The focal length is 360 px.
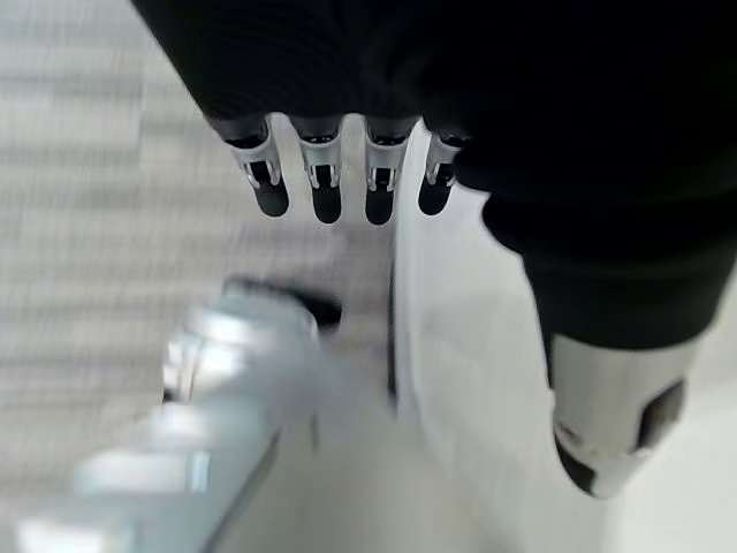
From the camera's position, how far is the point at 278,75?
0.223 ft

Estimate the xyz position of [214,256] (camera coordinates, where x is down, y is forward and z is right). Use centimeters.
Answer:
(-6.4, 56.7, -25.5)

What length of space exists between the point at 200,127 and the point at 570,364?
0.645m

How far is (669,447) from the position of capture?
19.0 centimetres

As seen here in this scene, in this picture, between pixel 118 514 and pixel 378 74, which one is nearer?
pixel 378 74

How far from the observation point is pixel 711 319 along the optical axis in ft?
0.203

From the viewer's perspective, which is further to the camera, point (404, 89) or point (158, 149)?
point (158, 149)

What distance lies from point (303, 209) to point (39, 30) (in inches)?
19.37

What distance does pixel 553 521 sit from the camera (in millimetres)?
198

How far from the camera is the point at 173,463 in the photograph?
18.8 centimetres

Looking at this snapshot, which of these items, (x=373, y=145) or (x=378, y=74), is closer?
(x=378, y=74)

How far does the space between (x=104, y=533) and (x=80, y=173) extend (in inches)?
22.88

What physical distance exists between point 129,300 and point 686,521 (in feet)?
2.169

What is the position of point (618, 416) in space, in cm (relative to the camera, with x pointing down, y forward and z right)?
(2.5, 7.4, 5.0)

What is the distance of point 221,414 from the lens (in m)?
0.212

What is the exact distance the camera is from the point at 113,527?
6.69 inches

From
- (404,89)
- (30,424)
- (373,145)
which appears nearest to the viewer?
(404,89)

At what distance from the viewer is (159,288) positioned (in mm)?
556

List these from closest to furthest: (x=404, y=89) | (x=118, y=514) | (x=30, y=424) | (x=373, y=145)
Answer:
(x=404, y=89) < (x=373, y=145) < (x=118, y=514) < (x=30, y=424)

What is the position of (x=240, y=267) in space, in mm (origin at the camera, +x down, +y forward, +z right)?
(-46, 570, -216)

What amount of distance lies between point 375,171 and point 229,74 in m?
0.094

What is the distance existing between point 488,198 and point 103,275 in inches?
25.46

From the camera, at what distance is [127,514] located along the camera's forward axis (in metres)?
0.173
